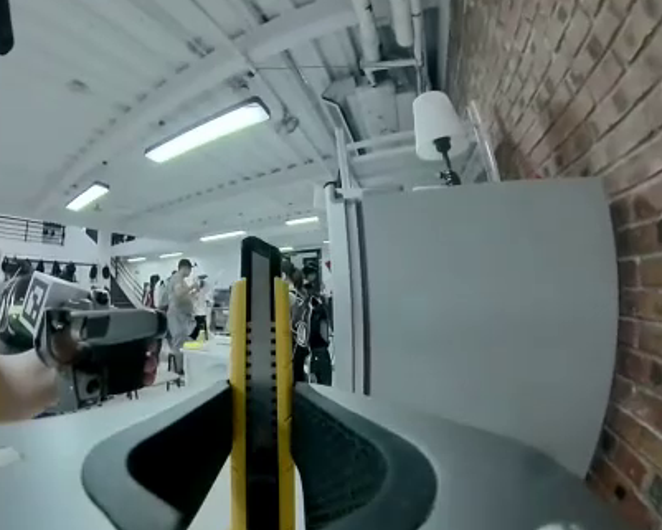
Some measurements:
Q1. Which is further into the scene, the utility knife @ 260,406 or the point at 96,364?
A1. the point at 96,364

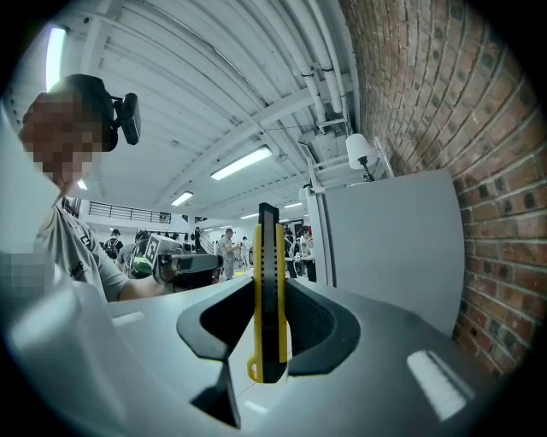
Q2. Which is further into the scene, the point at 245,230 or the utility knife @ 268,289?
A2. the point at 245,230

